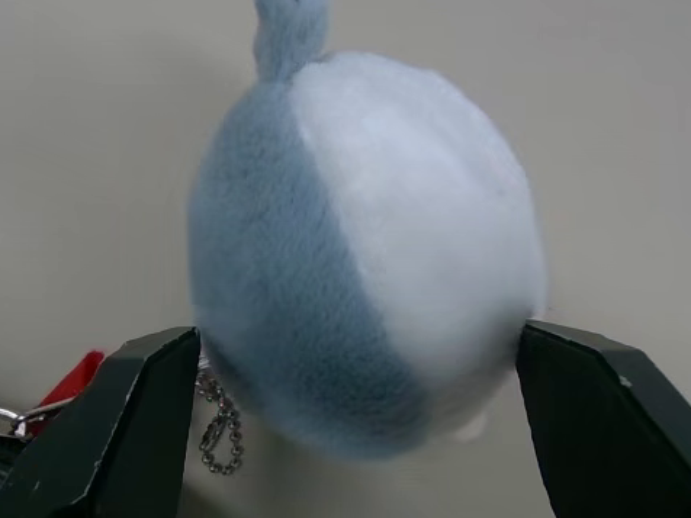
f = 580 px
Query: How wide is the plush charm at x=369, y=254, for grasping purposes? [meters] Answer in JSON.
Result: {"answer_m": 0.062}
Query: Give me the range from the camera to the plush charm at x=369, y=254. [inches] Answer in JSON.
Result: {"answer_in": 3.2}
